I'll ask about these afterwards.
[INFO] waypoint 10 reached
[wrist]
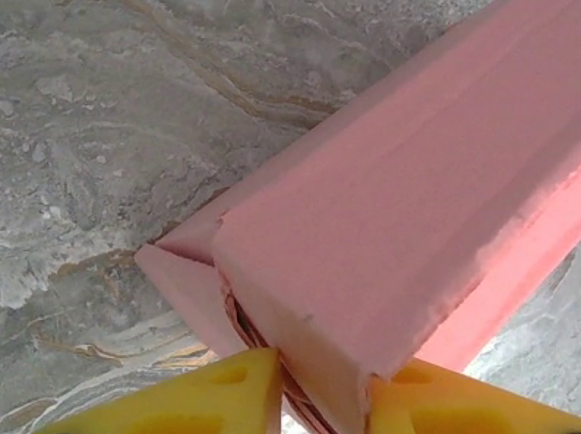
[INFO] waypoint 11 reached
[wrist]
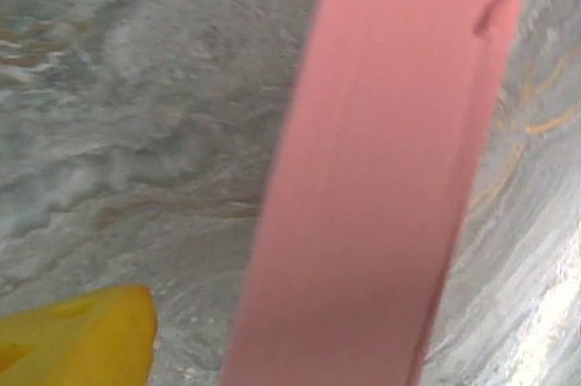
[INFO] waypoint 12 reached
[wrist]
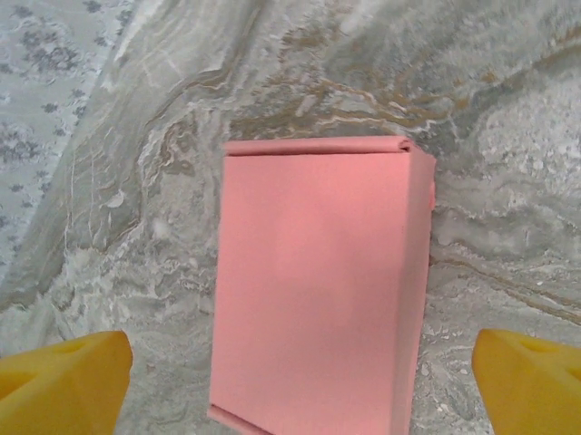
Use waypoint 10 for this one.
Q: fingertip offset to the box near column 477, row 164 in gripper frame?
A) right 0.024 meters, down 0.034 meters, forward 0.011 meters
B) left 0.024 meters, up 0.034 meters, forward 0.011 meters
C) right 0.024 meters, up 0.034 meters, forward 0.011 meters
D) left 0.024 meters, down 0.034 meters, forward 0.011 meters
C
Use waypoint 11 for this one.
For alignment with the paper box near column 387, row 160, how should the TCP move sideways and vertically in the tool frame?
Right 0.004 meters, up 0.016 meters
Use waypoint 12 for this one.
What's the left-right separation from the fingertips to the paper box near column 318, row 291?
Right 0.009 meters
